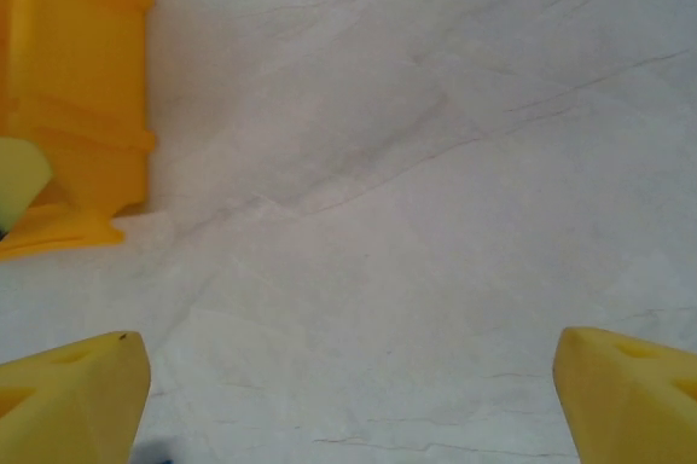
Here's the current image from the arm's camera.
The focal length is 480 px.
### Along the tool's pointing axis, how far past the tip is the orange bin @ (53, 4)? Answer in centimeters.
The forward distance from the fingertips along the approach axis to the orange bin @ (53, 4) is 16.9 cm.

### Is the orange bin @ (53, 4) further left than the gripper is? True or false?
True.

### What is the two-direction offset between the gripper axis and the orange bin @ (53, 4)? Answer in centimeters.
To line the gripper up with the orange bin @ (53, 4) in its own frame, it should move 14.0 cm to the left and 4.7 cm up.

